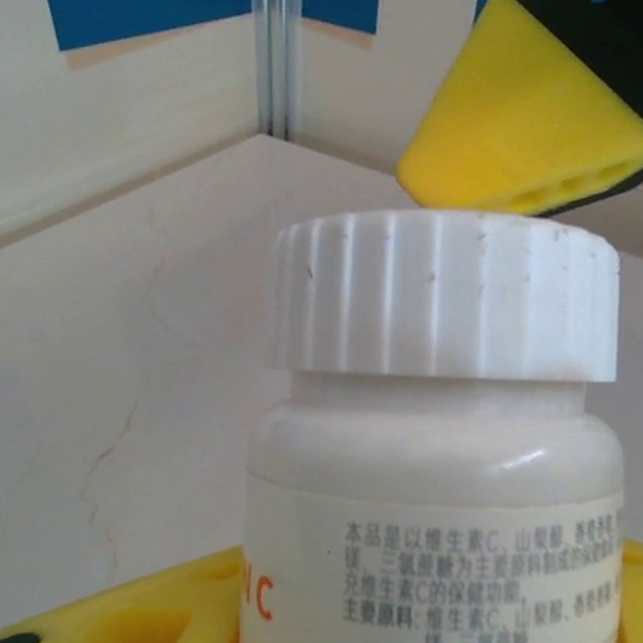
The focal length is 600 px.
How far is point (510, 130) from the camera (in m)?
0.134
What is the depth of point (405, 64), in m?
0.657
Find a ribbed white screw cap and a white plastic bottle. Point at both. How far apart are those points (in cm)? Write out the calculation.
Ribbed white screw cap: pixel (450, 293), depth ≈ 5.1 cm
White plastic bottle: pixel (433, 541), depth ≈ 5.0 cm
Difference across the image ≈ 2.1 cm
Depth difference = 5.1 − 5.0 = 0.1 cm
Straight-line distance = √(difference across the image² + depth difference²) = √(2.1² + 0.1²) = 2.1 cm
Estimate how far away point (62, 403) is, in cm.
36.0
